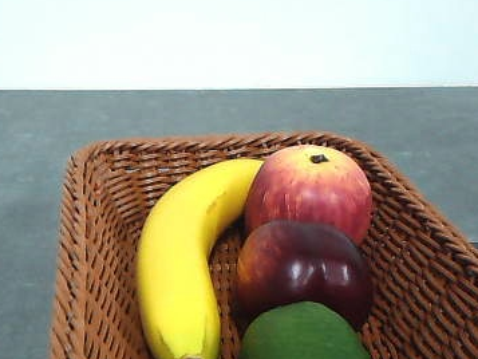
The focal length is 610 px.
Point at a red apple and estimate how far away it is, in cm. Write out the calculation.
Pixel: (311, 188)
Opposite edges: (252, 185), (373, 198)
Size in pixels = sqrt((373 - 252)^2 + (198 - 185)^2) = 122 px
Physical size ≈ 6.5 cm
Depth = focal length * physical size / size in pixels = 610 * 6.5 / 122 = 32.5 cm
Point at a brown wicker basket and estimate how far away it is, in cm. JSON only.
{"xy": [85, 350], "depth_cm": 23.2}
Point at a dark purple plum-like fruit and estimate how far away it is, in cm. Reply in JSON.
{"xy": [303, 265], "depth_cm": 27.2}
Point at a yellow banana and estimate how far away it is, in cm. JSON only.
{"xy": [180, 277], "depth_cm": 28.5}
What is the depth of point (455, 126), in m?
0.596
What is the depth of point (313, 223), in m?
0.292
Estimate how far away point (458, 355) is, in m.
0.264
